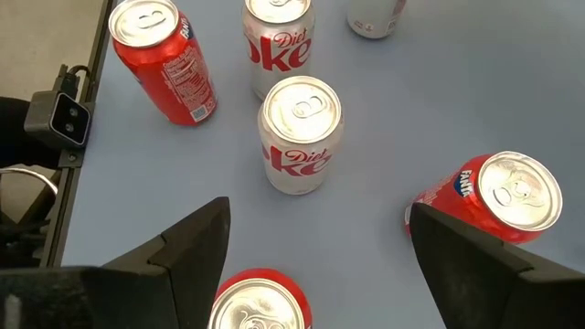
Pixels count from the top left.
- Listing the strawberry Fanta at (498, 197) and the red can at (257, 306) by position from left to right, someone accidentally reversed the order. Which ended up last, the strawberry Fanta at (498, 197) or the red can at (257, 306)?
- The red can.
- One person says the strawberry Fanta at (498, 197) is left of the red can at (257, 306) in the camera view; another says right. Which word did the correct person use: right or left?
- Right.
